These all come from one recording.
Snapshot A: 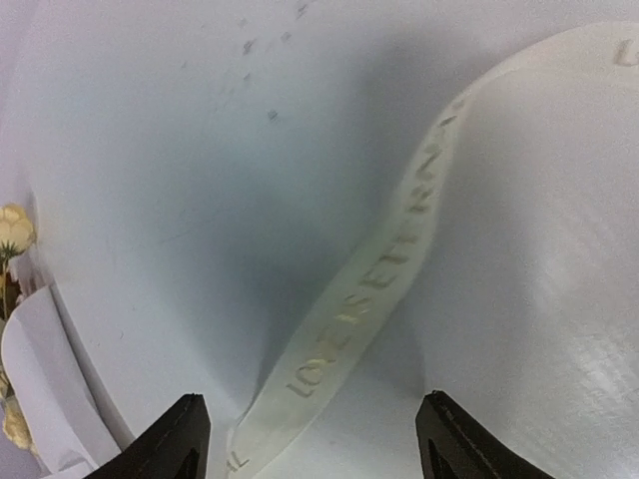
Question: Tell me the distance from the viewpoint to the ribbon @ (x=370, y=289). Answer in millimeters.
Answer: roughly 107 millimetres

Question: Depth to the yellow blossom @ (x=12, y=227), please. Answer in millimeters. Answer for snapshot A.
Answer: roughly 213 millimetres

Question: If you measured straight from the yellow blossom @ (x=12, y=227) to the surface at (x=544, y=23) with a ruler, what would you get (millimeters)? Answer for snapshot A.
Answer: roughly 355 millimetres

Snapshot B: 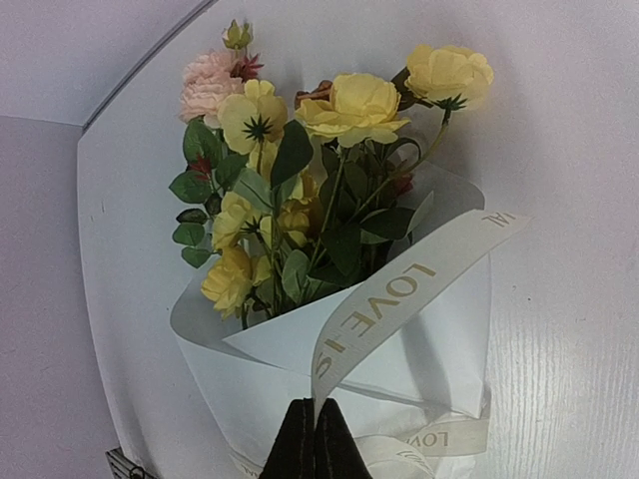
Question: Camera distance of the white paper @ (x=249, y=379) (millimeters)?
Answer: roughly 260 millimetres

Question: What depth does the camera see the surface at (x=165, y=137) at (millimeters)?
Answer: roughly 407 millimetres

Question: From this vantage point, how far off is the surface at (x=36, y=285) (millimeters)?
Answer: roughly 535 millimetres

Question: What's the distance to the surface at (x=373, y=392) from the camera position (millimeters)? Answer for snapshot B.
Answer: roughly 214 millimetres

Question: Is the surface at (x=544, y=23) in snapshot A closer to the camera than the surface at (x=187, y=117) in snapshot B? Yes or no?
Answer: yes

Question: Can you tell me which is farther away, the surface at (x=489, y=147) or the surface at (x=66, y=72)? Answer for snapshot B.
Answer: the surface at (x=66, y=72)

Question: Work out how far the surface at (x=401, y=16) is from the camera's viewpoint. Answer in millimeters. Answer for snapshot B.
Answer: roughly 229 millimetres

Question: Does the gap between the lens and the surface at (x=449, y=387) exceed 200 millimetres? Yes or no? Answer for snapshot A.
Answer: no

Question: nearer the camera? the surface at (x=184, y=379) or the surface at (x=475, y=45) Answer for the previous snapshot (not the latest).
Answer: the surface at (x=475, y=45)

